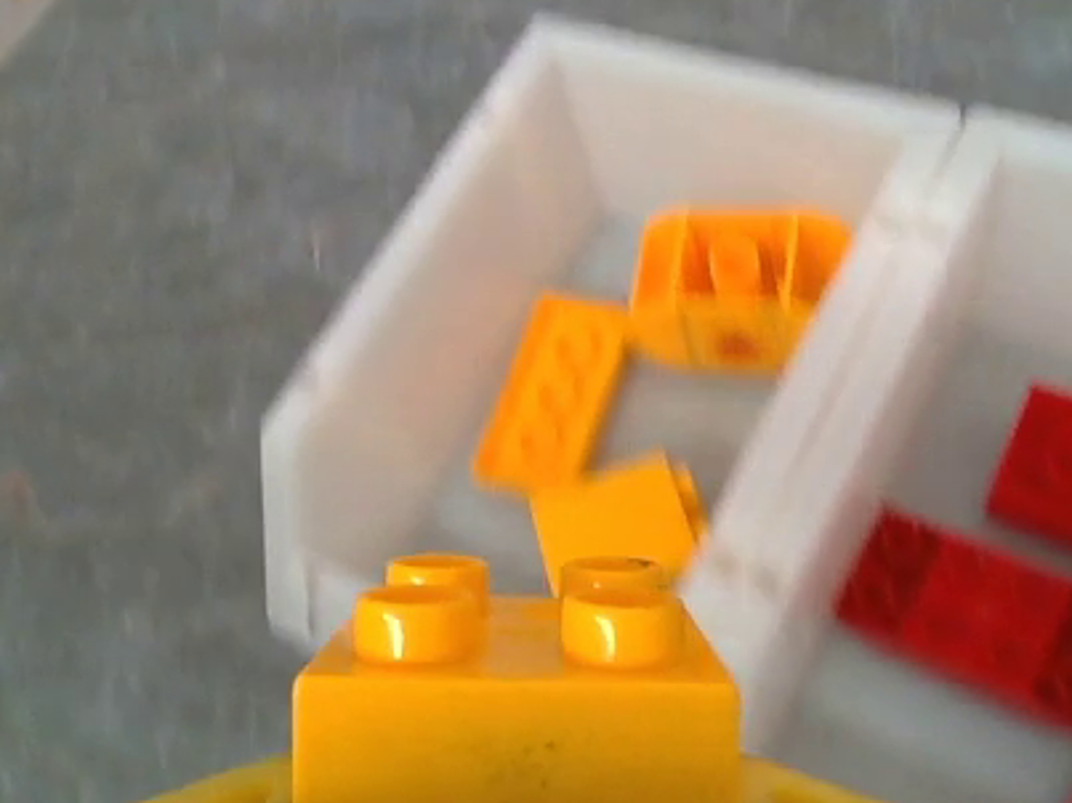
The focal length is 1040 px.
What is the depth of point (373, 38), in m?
0.427
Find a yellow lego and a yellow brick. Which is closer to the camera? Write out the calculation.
Yellow lego: at (637, 509), depth ≈ 26.9 cm
Yellow brick: at (517, 785), depth ≈ 7.1 cm
Compare the depths: 7.1 < 26.9
Answer: yellow brick
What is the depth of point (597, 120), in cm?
30.2
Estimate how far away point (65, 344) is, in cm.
39.6
